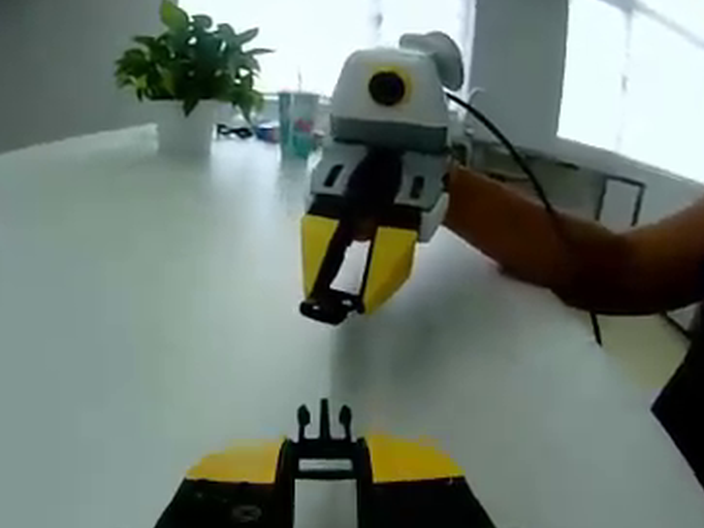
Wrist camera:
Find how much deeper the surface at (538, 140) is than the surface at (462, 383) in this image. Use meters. 2.02
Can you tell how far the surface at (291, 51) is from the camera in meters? 2.14
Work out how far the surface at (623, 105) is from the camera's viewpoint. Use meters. 2.17
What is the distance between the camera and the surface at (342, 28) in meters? 2.09
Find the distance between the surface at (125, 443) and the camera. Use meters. 0.15
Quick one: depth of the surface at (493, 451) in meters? 0.18
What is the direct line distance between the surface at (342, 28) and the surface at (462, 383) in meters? 2.34
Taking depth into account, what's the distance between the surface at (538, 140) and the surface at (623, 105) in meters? 0.76
